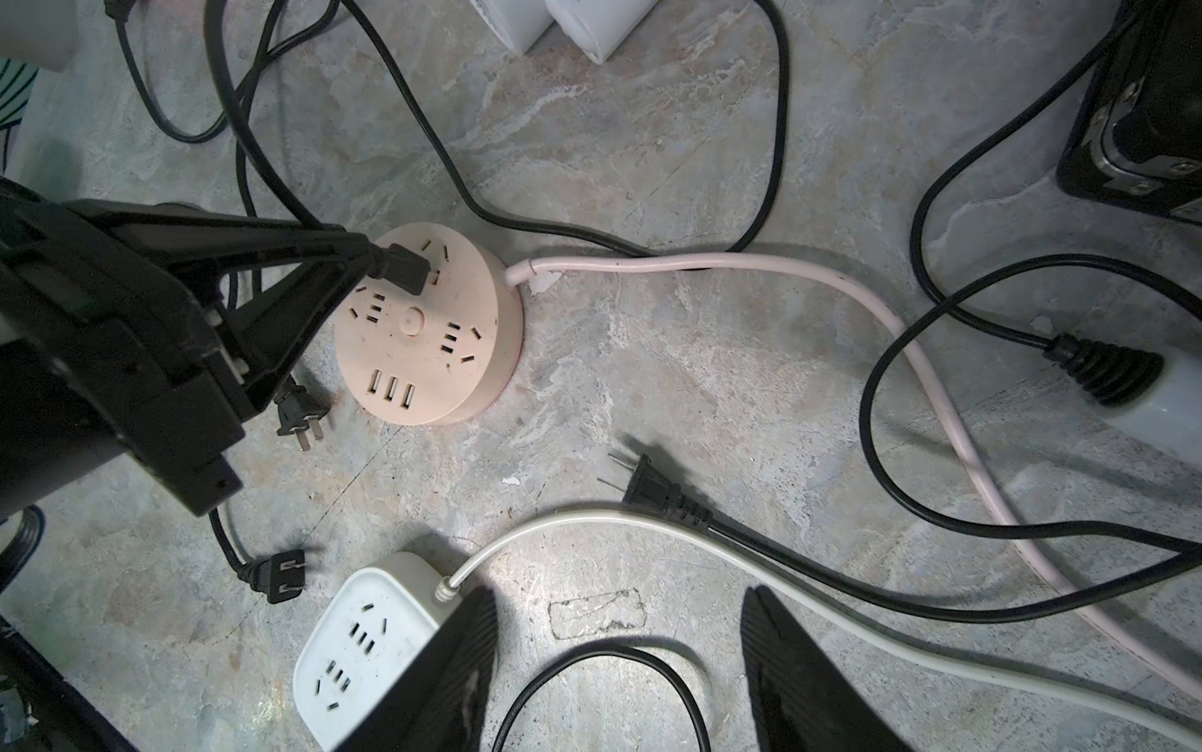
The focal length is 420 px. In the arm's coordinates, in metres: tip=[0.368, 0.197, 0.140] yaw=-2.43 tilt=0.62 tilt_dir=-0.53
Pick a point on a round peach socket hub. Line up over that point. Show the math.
Round peach socket hub: pixel (427, 353)
Spot straight below the gripper: (667, 511)
Offset right in the image ≈ -0.131 m
Offset up in the image ≈ 0.076 m
Image right, in the arm's axes = (cos(yaw), sin(yaw)) = (cos(-2.43), sin(-2.43)) = (-0.757, -0.653)
Image up, in the arm's axes = (-sin(yaw), cos(yaw)) = (0.653, -0.757)
Move = offset right × image right + offset up × image up = -0.131 × (-0.757, -0.653) + 0.076 × (0.653, -0.757) = (0.149, 0.028) m
Goal = tip + move = (0.368, 0.197) + (0.149, 0.028) = (0.517, 0.225) m
Length of the move = √(0.149² + 0.028²) = 0.152 m
Already lined up (within 0.02 m)? 0.152 ≥ 0.02, so no
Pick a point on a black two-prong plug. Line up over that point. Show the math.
Black two-prong plug: pixel (273, 575)
Spot straight below the gripper: (667, 511)
Offset right in the image ≈ -0.246 m
Offset up in the image ≈ -0.048 m
Image right, in the arm's axes = (cos(yaw), sin(yaw)) = (cos(-2.43), sin(-2.43)) = (-0.757, -0.653)
Image up, in the arm's axes = (-sin(yaw), cos(yaw)) = (0.653, -0.757)
Move = offset right × image right + offset up × image up = -0.246 × (-0.757, -0.653) + (-0.048) × (0.653, -0.757) = (0.155, 0.197) m
Goal = tip + move = (0.368, 0.197) + (0.155, 0.197) = (0.523, 0.394) m
Length of the move = √(0.155² + 0.197²) = 0.251 m
Already lined up (within 0.02 m)? 0.251 ≥ 0.02, so no
